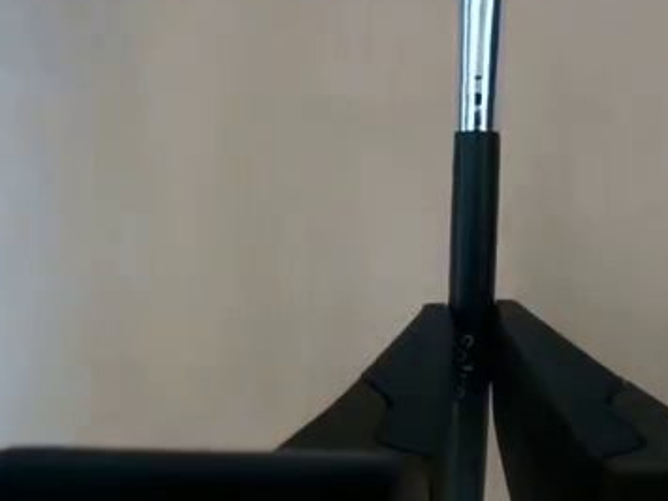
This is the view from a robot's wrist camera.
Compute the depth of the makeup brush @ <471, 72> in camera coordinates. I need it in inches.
3.5
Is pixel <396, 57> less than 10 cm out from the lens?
No
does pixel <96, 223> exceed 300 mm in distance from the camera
No
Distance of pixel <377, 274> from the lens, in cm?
15.3
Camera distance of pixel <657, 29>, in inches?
5.0
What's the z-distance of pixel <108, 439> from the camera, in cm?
18.5
